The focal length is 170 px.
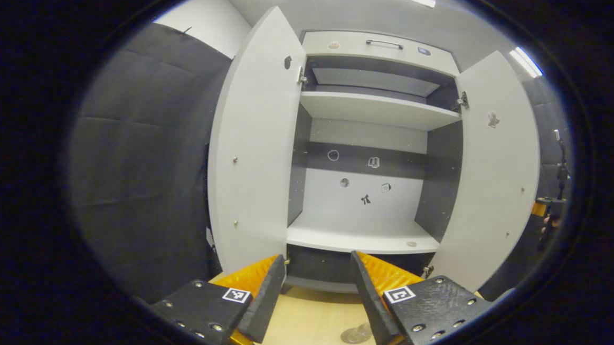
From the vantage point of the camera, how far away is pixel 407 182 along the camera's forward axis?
0.623m

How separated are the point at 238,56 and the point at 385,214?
2.502ft

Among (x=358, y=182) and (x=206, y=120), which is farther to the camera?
(x=206, y=120)

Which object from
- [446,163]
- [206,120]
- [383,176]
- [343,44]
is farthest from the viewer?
[206,120]

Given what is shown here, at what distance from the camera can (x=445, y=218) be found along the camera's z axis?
374 millimetres

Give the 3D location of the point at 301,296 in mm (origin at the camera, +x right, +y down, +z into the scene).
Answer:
(-29, 575, 514)

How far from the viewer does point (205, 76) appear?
77.4cm

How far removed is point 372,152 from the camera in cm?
64.9

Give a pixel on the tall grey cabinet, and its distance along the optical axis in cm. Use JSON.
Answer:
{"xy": [370, 151], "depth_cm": 65.1}

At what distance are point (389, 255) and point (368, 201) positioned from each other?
0.326 metres

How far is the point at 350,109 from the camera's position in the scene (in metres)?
0.512

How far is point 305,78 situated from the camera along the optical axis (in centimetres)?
40.8

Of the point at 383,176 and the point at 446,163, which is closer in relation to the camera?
the point at 446,163

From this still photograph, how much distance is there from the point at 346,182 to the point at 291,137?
36.7 cm

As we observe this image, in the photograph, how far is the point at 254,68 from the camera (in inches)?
7.79

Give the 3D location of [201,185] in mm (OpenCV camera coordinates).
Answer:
(-614, 90, 847)

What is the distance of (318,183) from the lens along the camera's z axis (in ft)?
2.333

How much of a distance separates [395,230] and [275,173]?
504mm
